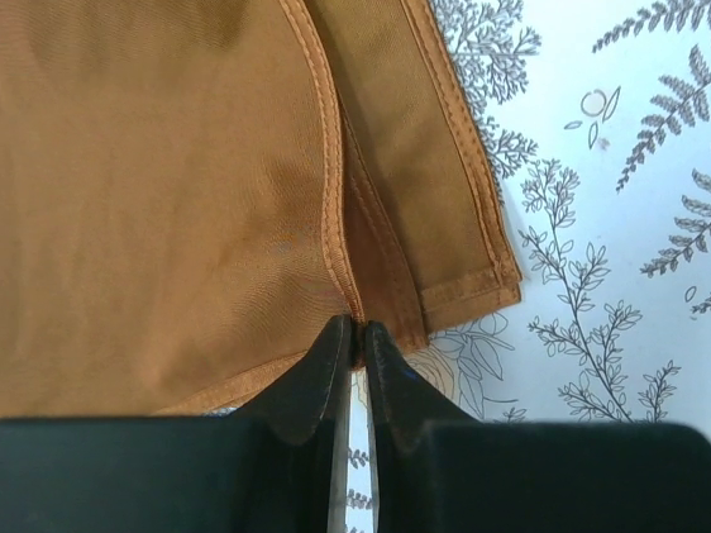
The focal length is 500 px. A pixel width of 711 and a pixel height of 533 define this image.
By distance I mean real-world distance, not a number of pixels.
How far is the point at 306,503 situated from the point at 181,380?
165 millimetres

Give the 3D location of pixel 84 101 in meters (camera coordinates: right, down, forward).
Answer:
(-0.107, -0.065, 0.196)

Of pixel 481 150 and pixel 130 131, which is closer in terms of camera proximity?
pixel 481 150

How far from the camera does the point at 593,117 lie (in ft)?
0.501

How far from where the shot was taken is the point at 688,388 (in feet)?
0.529

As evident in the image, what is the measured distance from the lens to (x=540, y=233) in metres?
0.164

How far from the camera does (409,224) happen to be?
0.567 ft

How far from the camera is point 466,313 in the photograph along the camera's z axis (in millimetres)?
175

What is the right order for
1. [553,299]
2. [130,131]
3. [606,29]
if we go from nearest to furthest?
[606,29] → [553,299] → [130,131]

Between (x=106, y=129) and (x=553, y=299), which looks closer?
(x=553, y=299)

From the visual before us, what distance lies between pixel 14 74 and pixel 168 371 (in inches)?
5.34

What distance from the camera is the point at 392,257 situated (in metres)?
0.175

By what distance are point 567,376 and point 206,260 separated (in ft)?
0.464

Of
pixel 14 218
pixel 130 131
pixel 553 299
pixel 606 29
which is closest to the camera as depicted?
pixel 606 29

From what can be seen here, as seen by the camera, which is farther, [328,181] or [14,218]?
[14,218]

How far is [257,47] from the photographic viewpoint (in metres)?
0.174

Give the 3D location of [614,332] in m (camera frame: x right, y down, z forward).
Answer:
(0.087, 0.022, 0.164)

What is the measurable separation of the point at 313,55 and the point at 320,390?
4.77 inches

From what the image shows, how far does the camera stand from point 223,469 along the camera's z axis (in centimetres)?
3.6

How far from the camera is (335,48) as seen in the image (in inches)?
6.54

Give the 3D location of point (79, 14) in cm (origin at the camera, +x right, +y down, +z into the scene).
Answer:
(-10.5, -9.5, 18.8)

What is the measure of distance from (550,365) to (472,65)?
0.105 metres

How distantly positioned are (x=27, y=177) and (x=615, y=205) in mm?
232
